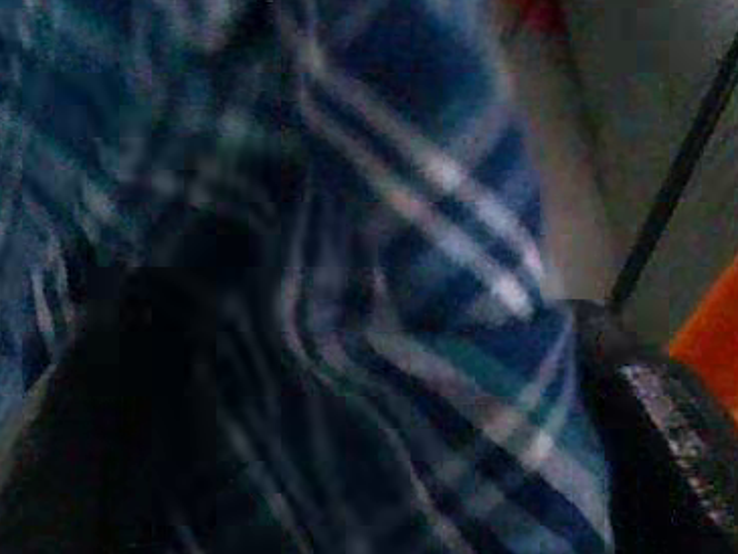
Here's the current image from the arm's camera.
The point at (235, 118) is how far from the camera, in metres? ~0.074 m
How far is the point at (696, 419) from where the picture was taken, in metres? ~0.070 m
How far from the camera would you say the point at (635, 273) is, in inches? ~31.4 in
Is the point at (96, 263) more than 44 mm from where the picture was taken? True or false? True
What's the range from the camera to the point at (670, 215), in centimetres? ~77.2 cm
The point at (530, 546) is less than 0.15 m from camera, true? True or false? True
